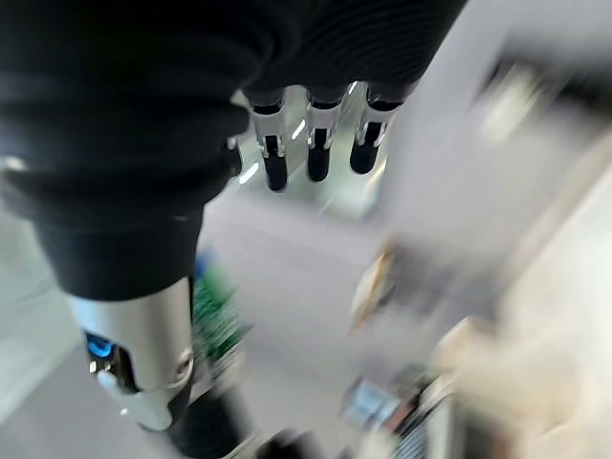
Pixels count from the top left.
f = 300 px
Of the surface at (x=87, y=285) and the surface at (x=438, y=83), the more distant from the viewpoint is the surface at (x=438, y=83).
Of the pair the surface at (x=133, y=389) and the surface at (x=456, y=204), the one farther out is the surface at (x=456, y=204).
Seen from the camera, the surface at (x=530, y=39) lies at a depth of 39.6 centimeters.
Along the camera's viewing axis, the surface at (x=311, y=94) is 15.3 centimeters out.
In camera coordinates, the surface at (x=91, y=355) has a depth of 12.8 centimeters.
